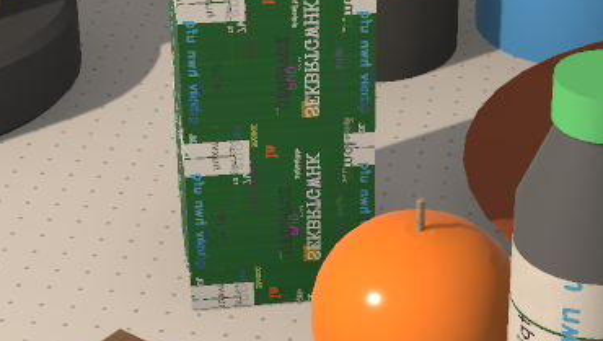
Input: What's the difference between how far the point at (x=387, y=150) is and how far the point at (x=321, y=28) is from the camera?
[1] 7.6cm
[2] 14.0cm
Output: [2]
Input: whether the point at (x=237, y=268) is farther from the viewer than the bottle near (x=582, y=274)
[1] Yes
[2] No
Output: [1]
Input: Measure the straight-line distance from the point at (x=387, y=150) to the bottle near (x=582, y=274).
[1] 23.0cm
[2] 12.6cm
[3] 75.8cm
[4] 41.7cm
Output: [1]
